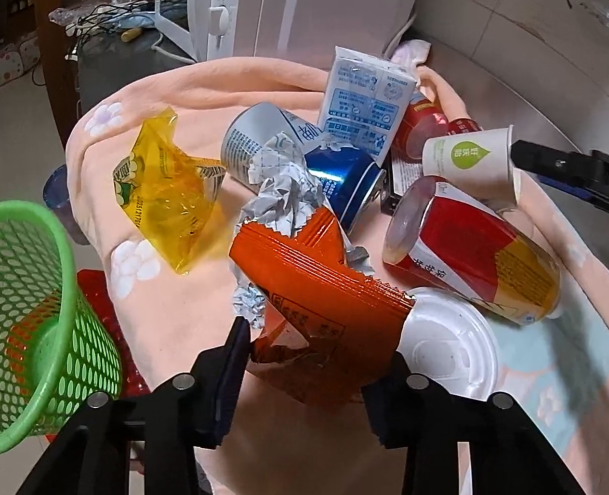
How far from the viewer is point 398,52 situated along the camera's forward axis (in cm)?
39.8

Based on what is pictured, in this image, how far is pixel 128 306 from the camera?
0.534 ft

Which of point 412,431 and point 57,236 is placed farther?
point 57,236

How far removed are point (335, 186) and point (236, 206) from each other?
0.259 feet

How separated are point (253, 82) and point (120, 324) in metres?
0.28

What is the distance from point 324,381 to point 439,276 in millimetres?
108

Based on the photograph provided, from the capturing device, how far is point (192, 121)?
0.27m

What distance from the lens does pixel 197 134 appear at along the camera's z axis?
0.848ft

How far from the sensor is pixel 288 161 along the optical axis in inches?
6.09

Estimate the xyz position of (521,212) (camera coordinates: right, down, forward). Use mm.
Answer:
(291, -47, 319)

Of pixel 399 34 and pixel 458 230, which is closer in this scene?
pixel 458 230

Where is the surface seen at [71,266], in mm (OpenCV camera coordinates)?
(-194, 16, 192)

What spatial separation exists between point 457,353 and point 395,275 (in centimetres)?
7.3

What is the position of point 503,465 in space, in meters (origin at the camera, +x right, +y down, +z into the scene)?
(0.047, 0.050, 0.043)

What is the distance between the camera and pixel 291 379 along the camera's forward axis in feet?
0.35

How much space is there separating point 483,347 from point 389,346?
14.3 cm

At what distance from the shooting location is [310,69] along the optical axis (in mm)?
303

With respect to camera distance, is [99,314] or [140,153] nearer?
[140,153]

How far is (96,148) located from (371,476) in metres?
0.34

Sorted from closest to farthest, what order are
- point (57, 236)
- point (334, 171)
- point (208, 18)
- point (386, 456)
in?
point (386, 456) < point (334, 171) < point (57, 236) < point (208, 18)

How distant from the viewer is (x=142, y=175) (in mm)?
147

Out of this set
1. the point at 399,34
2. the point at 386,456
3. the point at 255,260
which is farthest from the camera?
the point at 399,34

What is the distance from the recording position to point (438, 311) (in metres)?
0.19
